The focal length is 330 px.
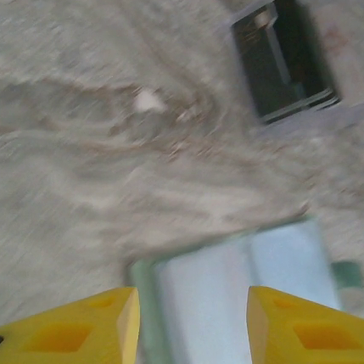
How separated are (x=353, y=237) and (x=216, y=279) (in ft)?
0.49

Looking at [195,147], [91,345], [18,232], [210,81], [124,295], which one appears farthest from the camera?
[210,81]

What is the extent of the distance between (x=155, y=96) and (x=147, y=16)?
6.7 centimetres

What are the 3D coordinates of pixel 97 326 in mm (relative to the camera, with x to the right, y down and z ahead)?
(-17, 29, 68)

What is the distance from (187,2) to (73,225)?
20.5 cm

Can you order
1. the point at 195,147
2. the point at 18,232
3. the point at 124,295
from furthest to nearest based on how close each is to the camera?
1. the point at 195,147
2. the point at 18,232
3. the point at 124,295

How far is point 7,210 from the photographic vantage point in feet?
0.56

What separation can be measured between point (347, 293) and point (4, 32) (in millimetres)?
305

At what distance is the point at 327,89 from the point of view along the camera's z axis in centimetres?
23.4

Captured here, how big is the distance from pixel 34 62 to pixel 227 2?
0.611 ft

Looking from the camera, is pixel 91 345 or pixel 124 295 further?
pixel 124 295

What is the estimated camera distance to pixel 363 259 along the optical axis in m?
0.29

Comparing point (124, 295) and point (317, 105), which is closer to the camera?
point (124, 295)

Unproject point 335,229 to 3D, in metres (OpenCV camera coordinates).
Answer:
(0.131, 0.040, 0.280)

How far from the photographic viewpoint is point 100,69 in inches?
8.55

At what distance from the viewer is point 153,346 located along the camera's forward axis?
0.597 ft

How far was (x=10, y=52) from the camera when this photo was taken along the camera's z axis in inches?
7.57

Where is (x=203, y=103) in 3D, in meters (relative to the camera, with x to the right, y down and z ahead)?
(0.016, -0.059, 0.250)

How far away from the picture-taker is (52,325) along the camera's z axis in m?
0.07

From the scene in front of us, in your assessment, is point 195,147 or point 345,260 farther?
point 345,260

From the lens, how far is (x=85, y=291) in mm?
176

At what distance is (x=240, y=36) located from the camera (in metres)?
0.27

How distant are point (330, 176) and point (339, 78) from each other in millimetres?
86
